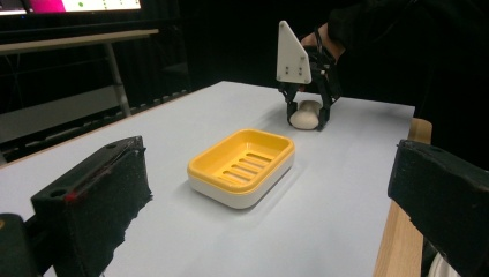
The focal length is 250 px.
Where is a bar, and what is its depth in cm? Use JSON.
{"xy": [306, 115], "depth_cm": 43.5}
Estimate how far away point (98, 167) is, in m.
0.07
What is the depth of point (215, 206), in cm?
28.6
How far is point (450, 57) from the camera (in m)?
0.37
